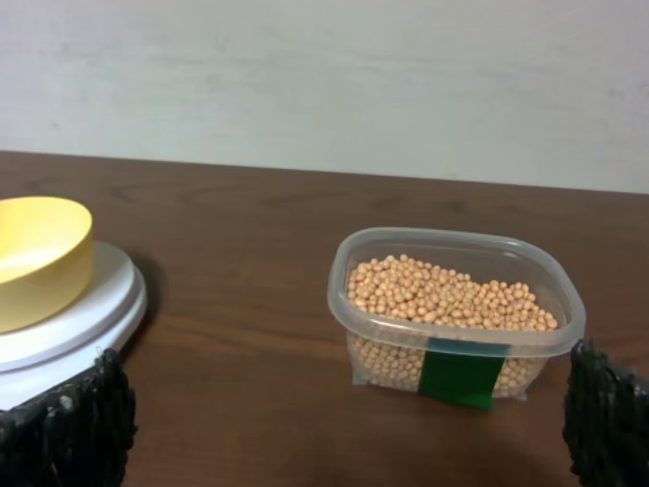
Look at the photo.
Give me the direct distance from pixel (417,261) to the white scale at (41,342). approx. 25.6 cm
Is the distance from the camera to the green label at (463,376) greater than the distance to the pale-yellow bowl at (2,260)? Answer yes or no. no
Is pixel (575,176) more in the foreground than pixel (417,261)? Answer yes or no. no
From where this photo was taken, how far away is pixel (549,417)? approx. 28.0 cm
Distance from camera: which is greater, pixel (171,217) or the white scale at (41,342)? pixel (171,217)
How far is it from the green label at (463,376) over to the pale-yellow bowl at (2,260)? approx. 34.3 cm
